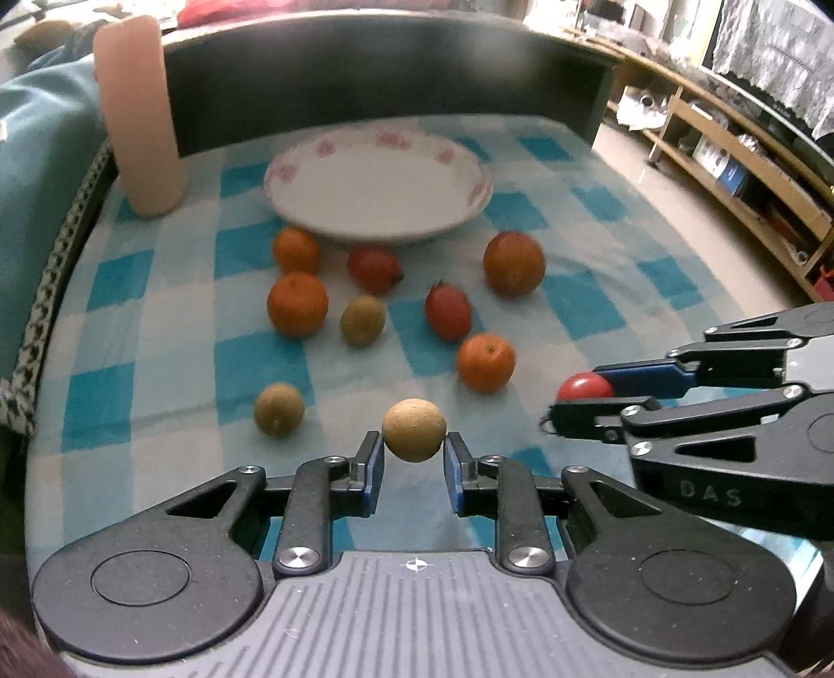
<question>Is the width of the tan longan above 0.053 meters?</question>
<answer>No</answer>
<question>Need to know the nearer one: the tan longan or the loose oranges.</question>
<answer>The tan longan</answer>
